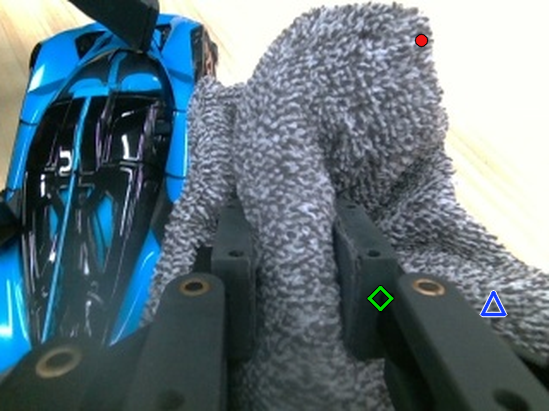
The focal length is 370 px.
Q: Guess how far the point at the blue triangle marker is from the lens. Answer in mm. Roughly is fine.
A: 75 millimetres
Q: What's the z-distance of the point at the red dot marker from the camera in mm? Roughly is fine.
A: 81 millimetres
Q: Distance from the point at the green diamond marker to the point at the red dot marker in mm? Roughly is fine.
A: 55 millimetres
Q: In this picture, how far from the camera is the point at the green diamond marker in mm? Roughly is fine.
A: 67 millimetres
